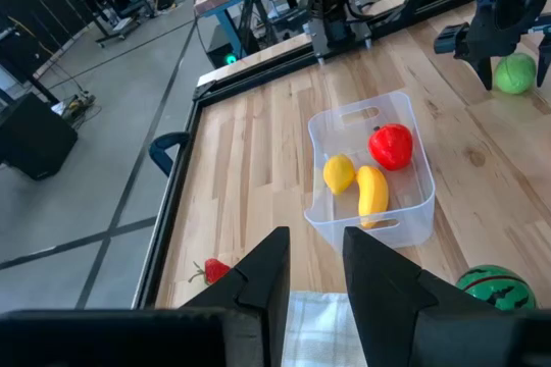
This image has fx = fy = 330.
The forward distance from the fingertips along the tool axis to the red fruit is 13 in.
